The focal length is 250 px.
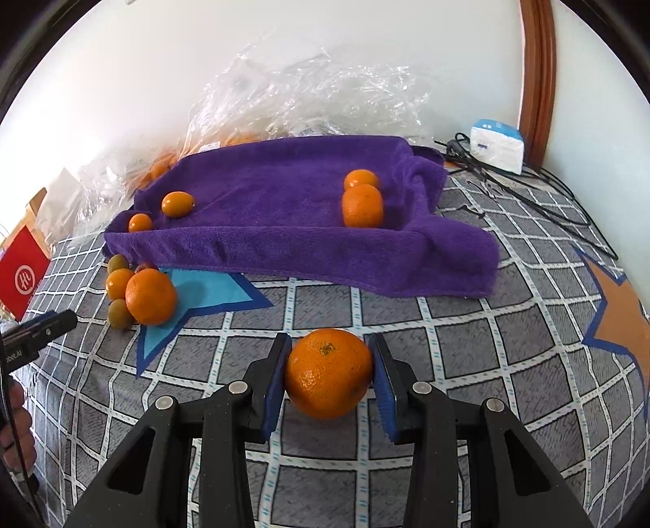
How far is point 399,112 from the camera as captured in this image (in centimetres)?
32.5

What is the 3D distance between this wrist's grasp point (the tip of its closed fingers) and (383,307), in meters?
0.043

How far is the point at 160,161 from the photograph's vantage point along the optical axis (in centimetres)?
35.7

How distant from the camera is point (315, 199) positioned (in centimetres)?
23.5

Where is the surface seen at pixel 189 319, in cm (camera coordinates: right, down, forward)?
(-10.0, 3.1, 15.8)

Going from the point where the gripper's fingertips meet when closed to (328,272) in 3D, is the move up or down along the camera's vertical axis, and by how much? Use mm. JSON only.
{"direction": "up", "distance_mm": 39}

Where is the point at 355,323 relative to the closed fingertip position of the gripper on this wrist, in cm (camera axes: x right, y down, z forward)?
(1.4, -0.9, 1.7)

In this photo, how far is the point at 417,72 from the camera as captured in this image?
10.48 inches

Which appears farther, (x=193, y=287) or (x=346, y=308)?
(x=193, y=287)

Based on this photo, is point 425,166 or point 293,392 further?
point 425,166

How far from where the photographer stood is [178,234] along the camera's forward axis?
0.168 metres

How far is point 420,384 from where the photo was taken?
0.254 ft

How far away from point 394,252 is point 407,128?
11.99 inches

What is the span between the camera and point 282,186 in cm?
26.2

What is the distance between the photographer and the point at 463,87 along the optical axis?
0.328 metres

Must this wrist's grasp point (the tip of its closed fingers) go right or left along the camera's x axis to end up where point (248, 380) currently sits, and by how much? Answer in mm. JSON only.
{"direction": "left", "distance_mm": 30}

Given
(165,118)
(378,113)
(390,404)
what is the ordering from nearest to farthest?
(390,404) < (378,113) < (165,118)

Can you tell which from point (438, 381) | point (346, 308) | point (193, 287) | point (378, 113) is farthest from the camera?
point (378, 113)

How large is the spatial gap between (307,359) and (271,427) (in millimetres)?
31

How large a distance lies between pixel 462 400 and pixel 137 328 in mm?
229

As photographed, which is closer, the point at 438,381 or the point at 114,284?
the point at 438,381

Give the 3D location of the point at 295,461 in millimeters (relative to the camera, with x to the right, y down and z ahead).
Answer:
(-16, 87, 94)

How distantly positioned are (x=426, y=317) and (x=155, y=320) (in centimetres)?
18.0

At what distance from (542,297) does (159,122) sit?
2.225 ft

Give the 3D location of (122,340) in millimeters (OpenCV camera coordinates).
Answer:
(-165, 51, 144)

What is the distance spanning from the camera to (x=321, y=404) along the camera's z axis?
88 millimetres

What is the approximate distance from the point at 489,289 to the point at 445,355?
5.9 centimetres
